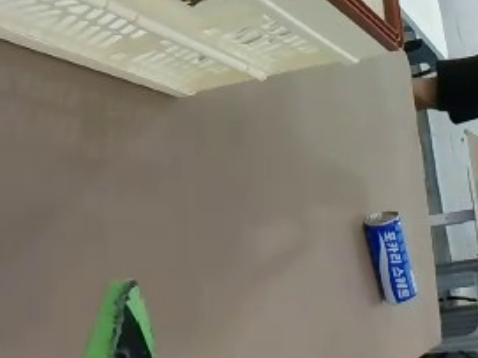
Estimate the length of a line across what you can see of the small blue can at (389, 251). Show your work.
True size ≈ 13.6 cm
Edge pixels: (380, 214), (401, 301)
Size in the image = √((401 - 380)² + (301 - 214)²) = 89 px
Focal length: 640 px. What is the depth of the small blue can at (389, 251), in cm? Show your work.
Distance = focal length × true size / size in the image = 640 × 13.6 / 89 = 97.8 cm
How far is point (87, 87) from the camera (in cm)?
44.6
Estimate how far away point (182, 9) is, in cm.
36.8
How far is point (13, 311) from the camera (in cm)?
34.3
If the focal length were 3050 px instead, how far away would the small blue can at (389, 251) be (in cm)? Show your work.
Distance = focal length × true size / size in the image = 3050 × 13.6 / 89 = 466.1 cm
